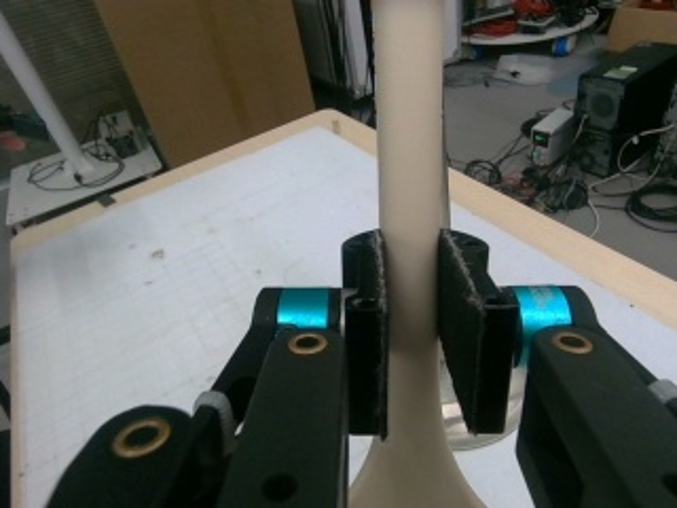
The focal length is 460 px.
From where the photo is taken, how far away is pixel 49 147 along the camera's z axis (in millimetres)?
2554

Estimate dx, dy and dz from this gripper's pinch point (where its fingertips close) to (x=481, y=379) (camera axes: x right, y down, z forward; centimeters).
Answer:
(0.9, 1.5, -3.6)

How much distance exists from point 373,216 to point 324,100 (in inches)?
74.69

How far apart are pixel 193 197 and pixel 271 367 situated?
2.233 feet

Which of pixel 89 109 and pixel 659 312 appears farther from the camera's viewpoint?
pixel 89 109

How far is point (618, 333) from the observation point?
0.375 meters

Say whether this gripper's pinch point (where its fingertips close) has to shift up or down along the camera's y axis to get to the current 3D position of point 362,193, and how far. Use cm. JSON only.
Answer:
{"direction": "up", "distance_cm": 8.8}

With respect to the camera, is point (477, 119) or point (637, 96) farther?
point (477, 119)

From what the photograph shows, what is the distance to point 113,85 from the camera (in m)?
2.750

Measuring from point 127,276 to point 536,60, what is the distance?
2.623m

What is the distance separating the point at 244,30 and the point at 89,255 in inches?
62.49

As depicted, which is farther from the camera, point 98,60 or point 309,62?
point 98,60

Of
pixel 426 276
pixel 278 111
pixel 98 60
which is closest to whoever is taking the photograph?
pixel 426 276

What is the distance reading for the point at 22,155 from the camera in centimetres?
253.5

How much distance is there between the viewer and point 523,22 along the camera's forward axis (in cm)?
252.4

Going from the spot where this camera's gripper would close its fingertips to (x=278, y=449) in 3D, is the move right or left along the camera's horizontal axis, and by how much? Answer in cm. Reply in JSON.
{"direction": "left", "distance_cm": 2.2}

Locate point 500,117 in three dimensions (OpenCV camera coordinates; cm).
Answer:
(76.8, -64.7, 213.6)

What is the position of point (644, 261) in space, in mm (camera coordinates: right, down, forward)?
(877, 21, 1266)

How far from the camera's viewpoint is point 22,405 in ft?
1.480

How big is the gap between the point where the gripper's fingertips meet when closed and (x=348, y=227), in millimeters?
459

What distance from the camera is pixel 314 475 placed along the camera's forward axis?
0.046m

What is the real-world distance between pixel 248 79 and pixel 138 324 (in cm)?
175.0

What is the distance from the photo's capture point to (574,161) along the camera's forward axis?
5.490ft

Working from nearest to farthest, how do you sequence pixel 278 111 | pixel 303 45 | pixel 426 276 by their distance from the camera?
pixel 426 276
pixel 278 111
pixel 303 45

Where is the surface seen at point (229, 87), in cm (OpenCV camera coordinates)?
(-47.1, -72.3, 202.4)

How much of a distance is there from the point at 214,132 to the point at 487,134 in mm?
1228

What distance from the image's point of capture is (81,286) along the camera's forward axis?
581mm
